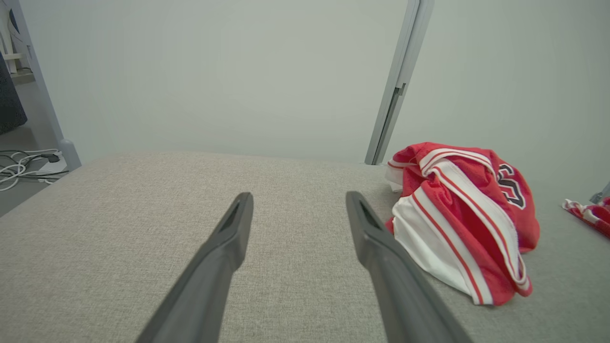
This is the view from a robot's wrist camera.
What is the depth value of the garment at (467,215) (centimeters)?
Answer: 23 centimeters
Estimate how far from the lens point (158,272) is. I need it in centimeters.
Answer: 21 centimeters
Range to point (186,223) (centimeters)?
Answer: 27 centimeters
depth from camera for point (265,239)
I need it in centimeters.
Answer: 26 centimeters
Given 70 centimeters, is point (557,217) nearer the camera than that? Yes or no?
Answer: Yes
Point (158,272) from the garment at (467,215), distance (centimeters)?
Answer: 30 centimeters
Is it point (89,205) or point (439,225) that's closer to the camera?
Answer: Point (439,225)
